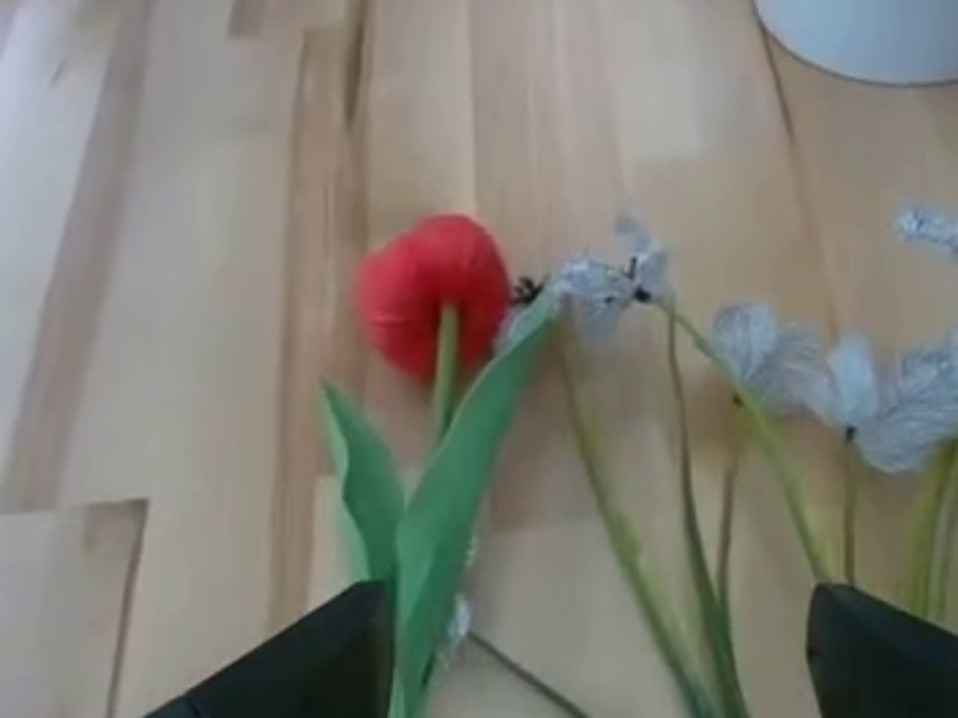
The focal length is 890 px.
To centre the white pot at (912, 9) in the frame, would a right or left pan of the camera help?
Right
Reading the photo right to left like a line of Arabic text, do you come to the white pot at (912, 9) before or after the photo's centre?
Before
